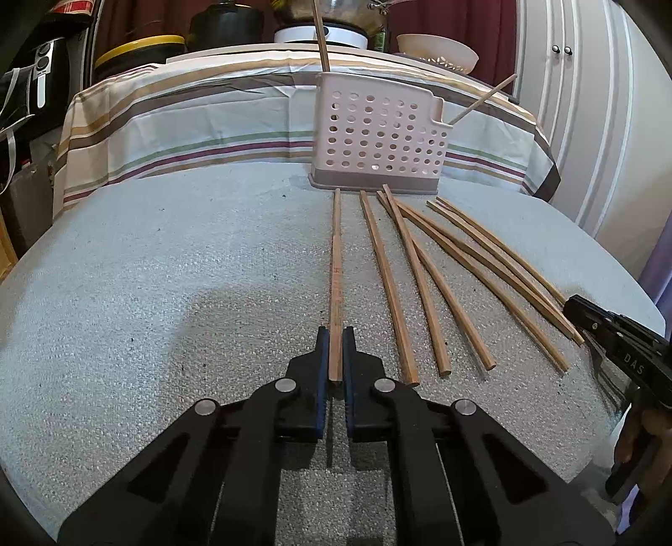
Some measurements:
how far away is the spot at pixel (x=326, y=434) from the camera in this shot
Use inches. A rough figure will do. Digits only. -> 4
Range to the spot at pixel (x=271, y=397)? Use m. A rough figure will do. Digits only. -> 0.07
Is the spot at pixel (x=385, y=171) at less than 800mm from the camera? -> Yes.
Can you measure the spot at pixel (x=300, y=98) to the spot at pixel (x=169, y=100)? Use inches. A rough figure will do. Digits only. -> 11
